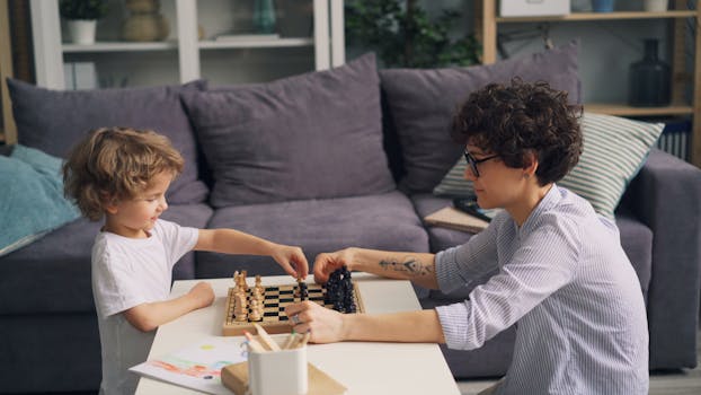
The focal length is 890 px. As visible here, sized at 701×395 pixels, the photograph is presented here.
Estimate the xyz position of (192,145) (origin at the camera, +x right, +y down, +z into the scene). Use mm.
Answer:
(-550, -182, 3084)

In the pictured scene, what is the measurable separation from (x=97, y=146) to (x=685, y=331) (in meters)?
1.82

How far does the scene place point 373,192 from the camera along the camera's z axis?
310 cm

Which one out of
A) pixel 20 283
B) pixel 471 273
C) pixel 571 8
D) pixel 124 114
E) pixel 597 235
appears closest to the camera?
pixel 597 235

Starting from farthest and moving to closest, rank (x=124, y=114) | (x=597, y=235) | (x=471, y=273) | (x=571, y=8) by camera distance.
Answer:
(x=571, y=8)
(x=124, y=114)
(x=471, y=273)
(x=597, y=235)

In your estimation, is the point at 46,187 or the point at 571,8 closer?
the point at 46,187

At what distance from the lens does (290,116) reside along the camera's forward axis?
9.98 feet

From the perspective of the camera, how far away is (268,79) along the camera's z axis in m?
3.89

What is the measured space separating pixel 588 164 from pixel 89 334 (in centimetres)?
157

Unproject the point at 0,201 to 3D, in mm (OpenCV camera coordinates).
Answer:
(-1012, 11, 2568)

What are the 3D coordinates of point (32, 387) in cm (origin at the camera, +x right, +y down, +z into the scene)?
(-92, 55, 257)

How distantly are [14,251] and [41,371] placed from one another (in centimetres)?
36

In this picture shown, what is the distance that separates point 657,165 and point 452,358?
0.85 m

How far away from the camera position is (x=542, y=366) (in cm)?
149

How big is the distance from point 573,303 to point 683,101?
9.05 ft

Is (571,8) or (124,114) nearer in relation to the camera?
(124,114)

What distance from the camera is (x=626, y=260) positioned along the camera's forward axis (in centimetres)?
156

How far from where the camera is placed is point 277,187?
119 inches

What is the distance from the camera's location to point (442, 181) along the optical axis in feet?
10.00

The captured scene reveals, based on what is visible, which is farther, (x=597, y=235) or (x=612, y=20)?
(x=612, y=20)

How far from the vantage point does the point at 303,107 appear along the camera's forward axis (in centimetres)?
306

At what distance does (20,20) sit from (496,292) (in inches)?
123

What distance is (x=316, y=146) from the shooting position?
9.93ft
